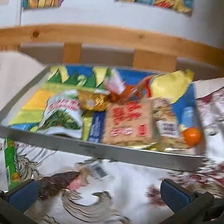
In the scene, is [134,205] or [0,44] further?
[0,44]

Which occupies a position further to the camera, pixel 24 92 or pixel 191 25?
pixel 191 25

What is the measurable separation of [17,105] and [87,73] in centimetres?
18.8

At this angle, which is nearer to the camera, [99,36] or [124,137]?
[124,137]

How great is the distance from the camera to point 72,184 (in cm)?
21.9

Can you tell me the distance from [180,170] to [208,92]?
0.22 m

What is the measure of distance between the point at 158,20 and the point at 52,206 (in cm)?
54.2

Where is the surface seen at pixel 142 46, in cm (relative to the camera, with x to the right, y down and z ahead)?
(8.1, -17.3, 47.6)

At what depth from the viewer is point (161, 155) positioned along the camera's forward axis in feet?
0.79

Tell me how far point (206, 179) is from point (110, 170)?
0.431ft

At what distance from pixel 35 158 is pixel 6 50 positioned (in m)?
0.39

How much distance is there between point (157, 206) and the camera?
0.614 ft

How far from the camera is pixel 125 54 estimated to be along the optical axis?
499 millimetres

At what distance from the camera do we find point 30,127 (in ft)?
1.07

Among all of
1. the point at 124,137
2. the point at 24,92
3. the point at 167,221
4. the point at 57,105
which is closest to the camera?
the point at 167,221

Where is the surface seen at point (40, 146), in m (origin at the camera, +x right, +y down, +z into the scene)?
(-0.112, 0.053, 0.279)

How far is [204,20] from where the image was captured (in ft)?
1.64

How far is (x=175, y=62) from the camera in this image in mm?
490

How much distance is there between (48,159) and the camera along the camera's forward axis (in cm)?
25.7

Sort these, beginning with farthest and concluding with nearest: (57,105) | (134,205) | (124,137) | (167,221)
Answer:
(57,105), (124,137), (134,205), (167,221)

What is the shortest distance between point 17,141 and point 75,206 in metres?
0.16

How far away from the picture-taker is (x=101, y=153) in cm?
26.1

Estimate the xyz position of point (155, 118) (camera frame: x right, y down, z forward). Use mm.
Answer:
(68, 9, 295)
